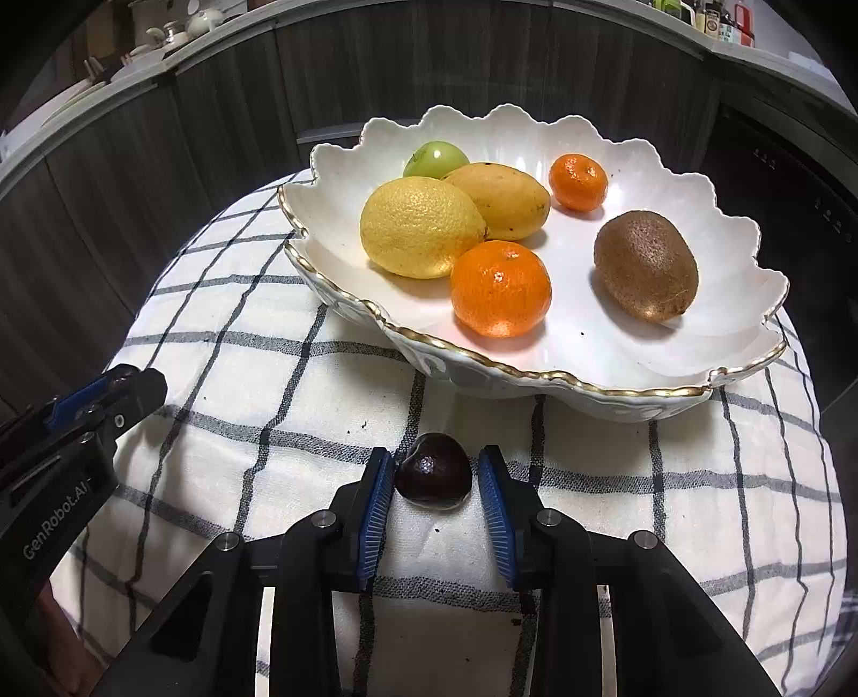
[request] Edge to edge, how wide is the smooth dark round fruit at <436, 478> in centimetres?
[reply] 2.6
[request] The smooth dark round fruit at <436, 478> — depth in centimetres?
[reply] 10.5
